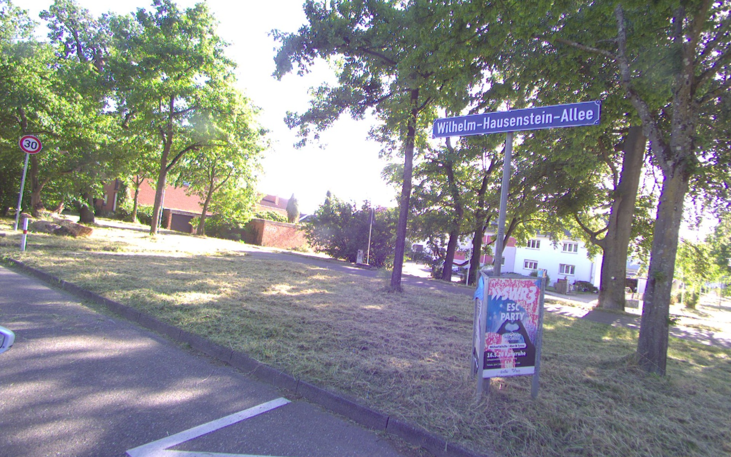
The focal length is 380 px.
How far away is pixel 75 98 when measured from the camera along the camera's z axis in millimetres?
18606

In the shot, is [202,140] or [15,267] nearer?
[15,267]

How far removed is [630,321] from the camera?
38.7 ft

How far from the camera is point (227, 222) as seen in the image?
30047 mm

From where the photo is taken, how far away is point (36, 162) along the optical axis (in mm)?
17568

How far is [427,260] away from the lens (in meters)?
22.8

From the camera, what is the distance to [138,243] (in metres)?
15.1

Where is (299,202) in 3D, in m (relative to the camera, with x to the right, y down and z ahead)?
(-7.56, -3.89, 41.68)

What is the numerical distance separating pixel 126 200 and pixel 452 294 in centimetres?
3975

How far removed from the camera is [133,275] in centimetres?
783

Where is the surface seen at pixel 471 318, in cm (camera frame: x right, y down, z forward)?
(220, 162, 794)

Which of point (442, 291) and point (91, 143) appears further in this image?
point (91, 143)

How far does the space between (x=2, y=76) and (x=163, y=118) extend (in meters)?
7.72

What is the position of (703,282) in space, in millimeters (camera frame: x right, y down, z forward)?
(15436, 1909, 17271)

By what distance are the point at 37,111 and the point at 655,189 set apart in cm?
2795

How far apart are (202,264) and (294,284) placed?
12.6 feet

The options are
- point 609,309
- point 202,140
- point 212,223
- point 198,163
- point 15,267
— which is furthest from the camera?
point 212,223

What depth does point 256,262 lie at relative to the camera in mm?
14461

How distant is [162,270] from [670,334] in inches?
383

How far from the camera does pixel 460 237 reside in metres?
25.5

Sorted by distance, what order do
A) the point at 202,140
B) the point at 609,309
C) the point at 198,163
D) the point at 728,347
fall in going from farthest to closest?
the point at 198,163, the point at 202,140, the point at 609,309, the point at 728,347

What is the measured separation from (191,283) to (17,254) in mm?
4527

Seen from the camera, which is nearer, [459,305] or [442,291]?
[459,305]
